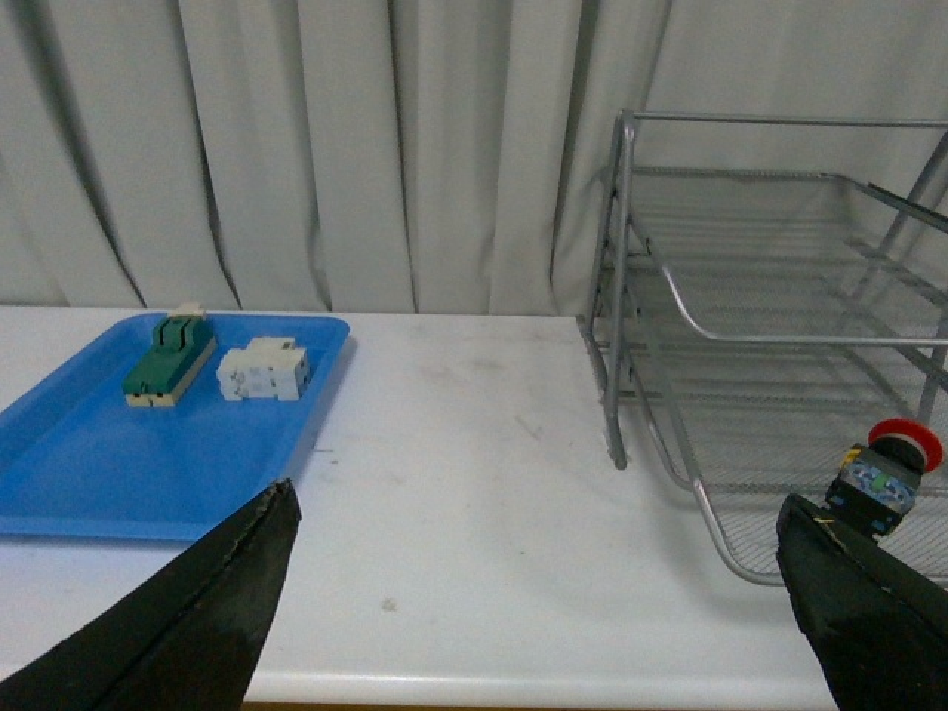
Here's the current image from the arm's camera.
- teleop here, will the white boxy breaker fit between the pads at 6 cm open? True or false?
= False
- Now determine: the button or the green-and-cream switch block, which is farther from the camera?
= green-and-cream switch block
- The green-and-cream switch block — how wide is it in reality (cm)? Number only.
= 6
